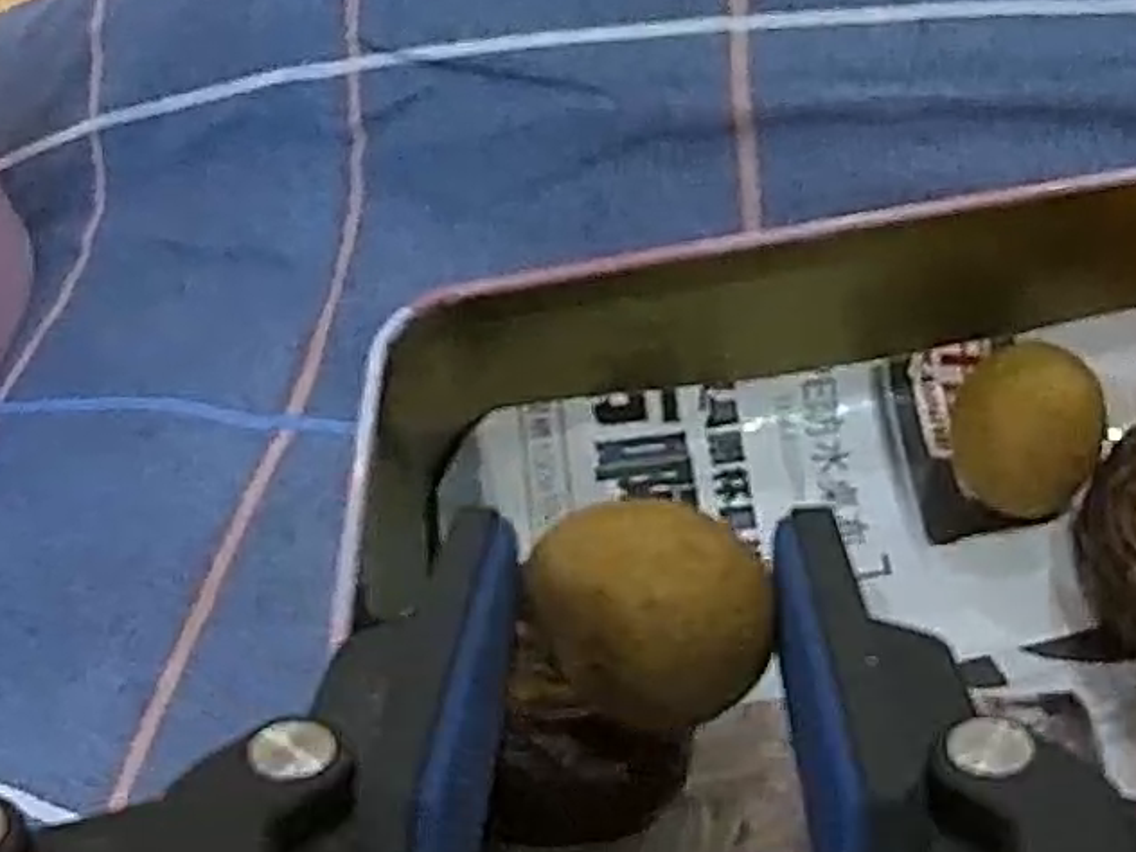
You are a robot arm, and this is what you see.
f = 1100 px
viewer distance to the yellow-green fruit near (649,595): 10.8 centimetres
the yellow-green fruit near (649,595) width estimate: 2.3 centimetres
